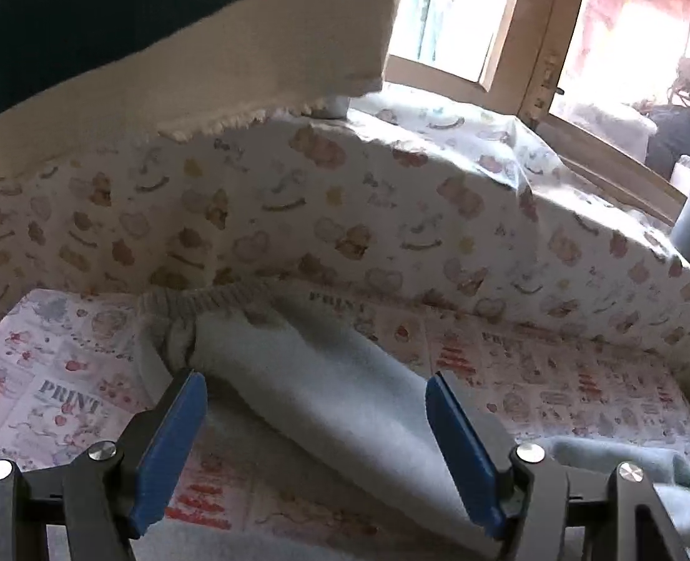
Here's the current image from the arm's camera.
depth reading for the spot at pixel (576, 219) ... 12.2 in.
the spot at pixel (233, 425) to the spot at pixel (255, 49) straight line ... 8.1 in.
the spot at pixel (233, 425)-the spot at pixel (255, 49) closer to camera ... The spot at pixel (255, 49).
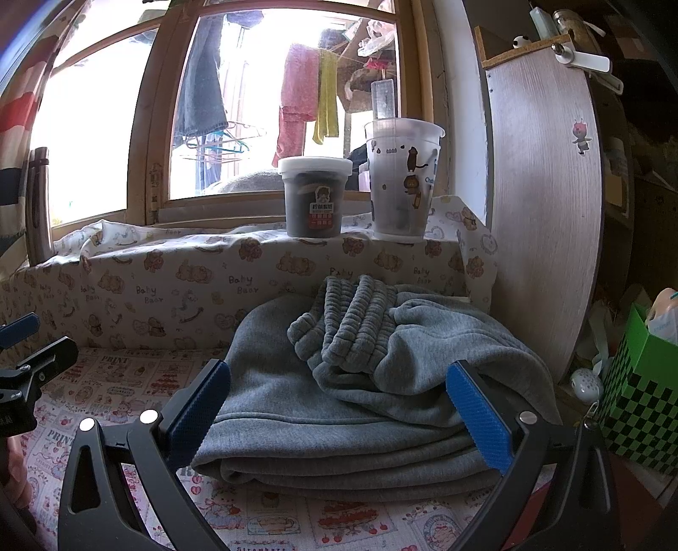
depth reading for the spot at pixel (367, 64) ... 37.5 in.
the spot at pixel (537, 282) to the spot at pixel (367, 64) straight line ... 51.6 in.
